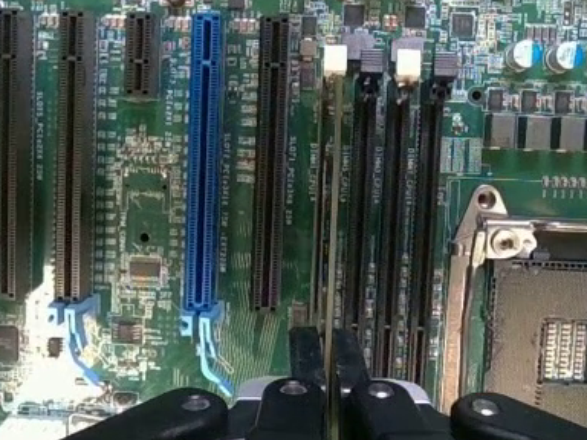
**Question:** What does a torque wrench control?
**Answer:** How tightly a fastener is turned

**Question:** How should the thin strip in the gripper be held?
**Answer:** Gently, by its edges

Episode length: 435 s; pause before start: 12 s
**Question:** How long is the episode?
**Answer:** 435 seconds

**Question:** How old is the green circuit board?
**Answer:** I can't tell the board's age from a photo.

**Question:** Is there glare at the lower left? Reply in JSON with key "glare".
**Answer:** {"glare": true}

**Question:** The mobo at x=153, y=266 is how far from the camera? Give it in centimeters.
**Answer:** Around 19.1 cm

